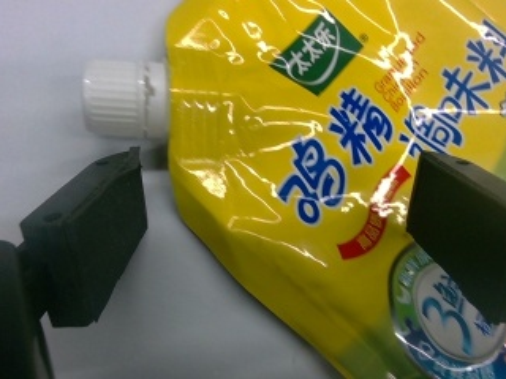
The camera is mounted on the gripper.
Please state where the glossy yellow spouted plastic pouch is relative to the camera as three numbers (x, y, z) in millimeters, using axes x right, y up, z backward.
(22, 33, -111)
